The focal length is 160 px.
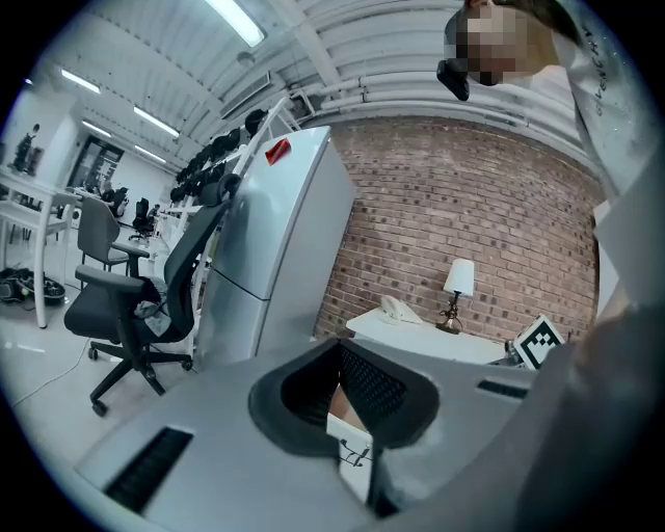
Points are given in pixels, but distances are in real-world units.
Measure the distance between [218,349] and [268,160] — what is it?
1.00 meters

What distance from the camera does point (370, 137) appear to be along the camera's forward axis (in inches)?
47.77

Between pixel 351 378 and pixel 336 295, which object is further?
pixel 336 295

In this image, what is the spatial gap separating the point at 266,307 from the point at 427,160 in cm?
143.1

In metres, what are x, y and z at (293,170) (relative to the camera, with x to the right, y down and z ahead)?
(-0.179, -0.407, 0.619)

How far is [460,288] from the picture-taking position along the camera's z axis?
64.2 centimetres

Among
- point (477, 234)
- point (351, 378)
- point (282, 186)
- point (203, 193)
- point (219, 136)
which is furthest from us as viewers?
point (219, 136)

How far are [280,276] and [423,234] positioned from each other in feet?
2.88

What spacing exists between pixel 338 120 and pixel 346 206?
135.8 cm

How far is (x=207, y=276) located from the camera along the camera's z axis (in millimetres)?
763

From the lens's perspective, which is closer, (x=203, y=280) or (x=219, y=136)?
(x=203, y=280)

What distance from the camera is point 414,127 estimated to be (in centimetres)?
105.7

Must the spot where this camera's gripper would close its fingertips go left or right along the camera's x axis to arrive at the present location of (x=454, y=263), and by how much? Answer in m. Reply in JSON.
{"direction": "right", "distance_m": 0.627}

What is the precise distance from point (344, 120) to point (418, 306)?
1991 millimetres

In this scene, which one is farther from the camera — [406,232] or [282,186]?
[406,232]

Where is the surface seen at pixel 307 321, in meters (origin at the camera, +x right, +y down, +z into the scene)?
(-0.165, 0.354, 0.912)

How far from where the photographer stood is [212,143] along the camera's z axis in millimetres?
1034

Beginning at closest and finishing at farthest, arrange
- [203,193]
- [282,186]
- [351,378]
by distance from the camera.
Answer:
[351,378] → [282,186] → [203,193]

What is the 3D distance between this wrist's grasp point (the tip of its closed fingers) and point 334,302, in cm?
98.8

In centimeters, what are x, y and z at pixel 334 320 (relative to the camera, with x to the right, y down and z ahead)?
(-0.1, 39.6, 104.8)

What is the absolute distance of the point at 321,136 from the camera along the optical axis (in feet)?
1.99

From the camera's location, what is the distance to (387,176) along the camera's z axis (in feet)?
3.55

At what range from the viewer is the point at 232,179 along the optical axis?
1.941 ft

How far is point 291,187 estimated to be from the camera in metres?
0.60

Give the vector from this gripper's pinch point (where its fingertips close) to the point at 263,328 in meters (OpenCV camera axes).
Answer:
(-0.305, 0.221, 0.487)

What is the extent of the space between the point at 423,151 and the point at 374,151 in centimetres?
40.9

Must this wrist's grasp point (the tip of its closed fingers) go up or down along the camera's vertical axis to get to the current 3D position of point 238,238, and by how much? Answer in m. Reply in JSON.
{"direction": "up", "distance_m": 0.174}
